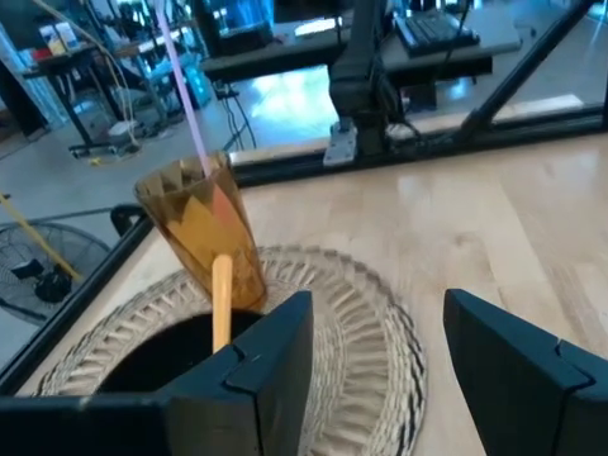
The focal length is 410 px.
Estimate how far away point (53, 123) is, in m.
5.07
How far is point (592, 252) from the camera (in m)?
0.40
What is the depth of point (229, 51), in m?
1.07
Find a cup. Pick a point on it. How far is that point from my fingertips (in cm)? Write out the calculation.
Where the fingertips would meet: pixel (375, 304), depth ~ 11.0 cm
Cup: pixel (189, 200), depth ~ 34.7 cm
Ahead = object depth - fingertip depth = 34.7 - 11.0 = 23.7 cm
Right of the fingertips ~ -13.6 cm
Down from the fingertips ~ -4.6 cm
Straight-line distance = sqrt(ahead**2 + right**2 + down**2) = sqrt(23.7**2 + (-13.6)**2 + (-4.6)**2) = 27.7 cm
